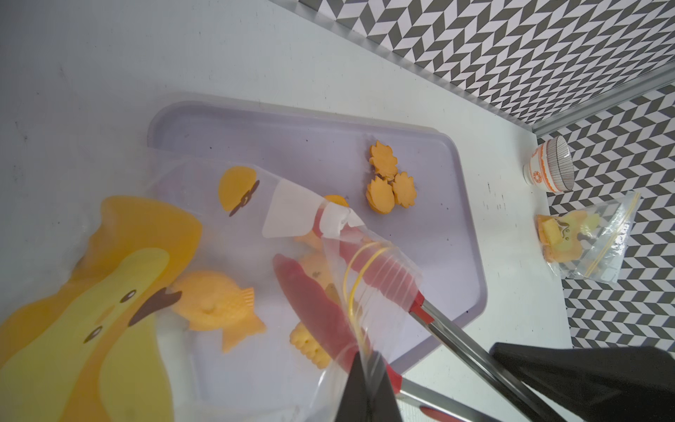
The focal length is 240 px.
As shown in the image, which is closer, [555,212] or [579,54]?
[579,54]

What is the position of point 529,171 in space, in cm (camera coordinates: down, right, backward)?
(-11.1, 42.9, -56.7)

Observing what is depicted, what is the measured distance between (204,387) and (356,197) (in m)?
0.212

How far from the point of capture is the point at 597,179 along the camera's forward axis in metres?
0.612

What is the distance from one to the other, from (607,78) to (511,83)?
0.787ft

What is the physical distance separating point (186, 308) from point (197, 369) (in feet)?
0.143

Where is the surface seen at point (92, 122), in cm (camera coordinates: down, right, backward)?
(-6.3, -17.7, -16.2)

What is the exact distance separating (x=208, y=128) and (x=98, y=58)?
0.076 m

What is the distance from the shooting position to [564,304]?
0.620 m

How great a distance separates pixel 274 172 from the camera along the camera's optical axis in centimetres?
23.0

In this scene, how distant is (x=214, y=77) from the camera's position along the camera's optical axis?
212 mm

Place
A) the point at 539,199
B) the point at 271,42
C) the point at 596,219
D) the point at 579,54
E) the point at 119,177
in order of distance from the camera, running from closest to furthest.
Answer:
the point at 119,177 < the point at 271,42 < the point at 579,54 < the point at 596,219 < the point at 539,199

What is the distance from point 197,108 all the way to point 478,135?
1.623 feet

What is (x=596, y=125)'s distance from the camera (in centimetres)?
60.2

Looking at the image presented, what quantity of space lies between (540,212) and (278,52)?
693 millimetres

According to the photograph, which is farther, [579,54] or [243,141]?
[579,54]

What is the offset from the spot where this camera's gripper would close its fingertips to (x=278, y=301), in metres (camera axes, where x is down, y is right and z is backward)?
(0.014, -0.062, -0.107)

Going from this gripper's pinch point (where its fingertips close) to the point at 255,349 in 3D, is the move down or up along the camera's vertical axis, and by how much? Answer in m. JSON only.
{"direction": "down", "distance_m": 0.048}

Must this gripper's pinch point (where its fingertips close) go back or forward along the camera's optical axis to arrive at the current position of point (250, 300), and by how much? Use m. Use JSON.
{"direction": "forward", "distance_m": 0.097}

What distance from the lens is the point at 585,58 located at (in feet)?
1.453

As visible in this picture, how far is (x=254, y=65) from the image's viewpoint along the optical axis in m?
0.236

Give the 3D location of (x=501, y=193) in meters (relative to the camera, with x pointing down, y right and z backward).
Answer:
(-0.055, 0.324, -0.509)

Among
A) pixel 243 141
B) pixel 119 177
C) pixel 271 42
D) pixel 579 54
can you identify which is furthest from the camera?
pixel 579 54

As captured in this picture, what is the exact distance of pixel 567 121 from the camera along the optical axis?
63.9 cm

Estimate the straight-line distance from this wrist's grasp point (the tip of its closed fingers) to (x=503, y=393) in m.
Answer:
0.128

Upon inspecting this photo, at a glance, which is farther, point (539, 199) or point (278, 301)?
point (539, 199)

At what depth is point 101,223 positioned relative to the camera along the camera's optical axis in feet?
0.506
